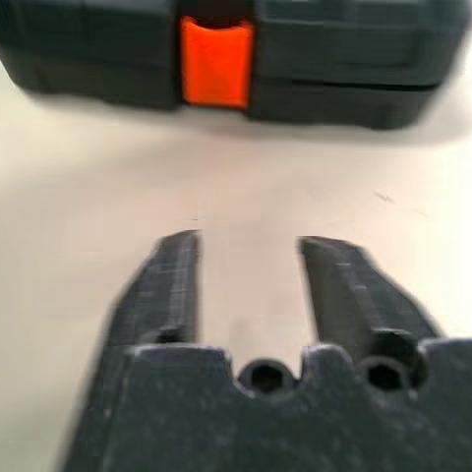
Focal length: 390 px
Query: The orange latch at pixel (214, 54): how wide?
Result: Side to side, the width of the orange latch at pixel (214, 54) is about 32 millimeters.
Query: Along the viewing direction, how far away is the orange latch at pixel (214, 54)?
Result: The camera sees the orange latch at pixel (214, 54) at a depth of 179 millimeters.
